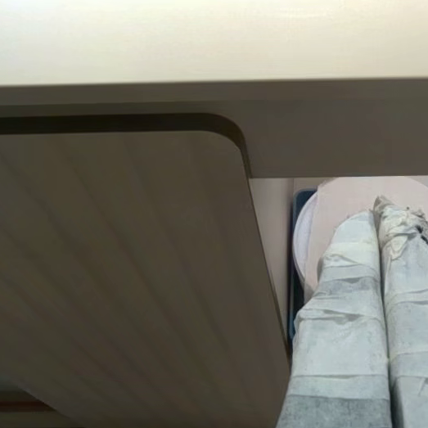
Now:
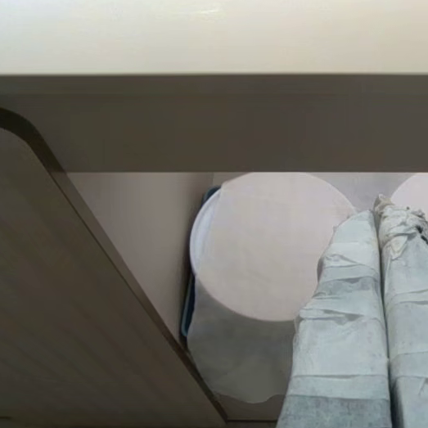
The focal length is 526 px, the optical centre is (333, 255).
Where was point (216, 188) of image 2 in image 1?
[311, 191]
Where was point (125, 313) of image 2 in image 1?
[254, 319]
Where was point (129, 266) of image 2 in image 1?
[271, 272]
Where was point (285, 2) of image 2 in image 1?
out of view
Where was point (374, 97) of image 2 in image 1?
out of view
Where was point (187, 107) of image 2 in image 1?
[420, 111]
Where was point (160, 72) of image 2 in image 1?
[410, 75]
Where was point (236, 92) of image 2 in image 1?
out of view
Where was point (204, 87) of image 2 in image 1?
out of view
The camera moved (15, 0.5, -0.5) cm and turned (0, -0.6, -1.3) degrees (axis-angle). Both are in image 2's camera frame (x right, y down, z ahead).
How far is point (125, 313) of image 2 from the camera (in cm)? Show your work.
Match in image 1: (254, 319)
Lens distortion: small
With the camera's turn undone = (254, 319) rotated by (0, 0.6, 1.3) degrees = (258, 317)
Parallax in x = 258 - 125 = 133 px
Pixels from centre = 258 - 333 = -75 px
Depth = (focal length * move right - pixels from centre * move ahead) / parallax = (526 * 15 - (-75) * (-0.5)) / 133 = (7890 - 37.5) / 133 = 7852.5 / 133 = 59.0 cm
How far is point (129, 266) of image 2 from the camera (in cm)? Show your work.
Match in image 1: (271, 272)
Lens distortion: small
With the camera's turn undone = (271, 272) rotated by (0, 0.6, 1.3) degrees = (276, 271)
Parallax in x = 276 - 129 = 147 px
Pixels from centre = 276 - 333 = -57 px
Depth = (focal length * move right - pixels from centre * move ahead) / parallax = (526 * 15 - (-57) * (-0.5)) / 147 = (7890 - 28.5) / 147 = 7861.5 / 147 = 53.5 cm
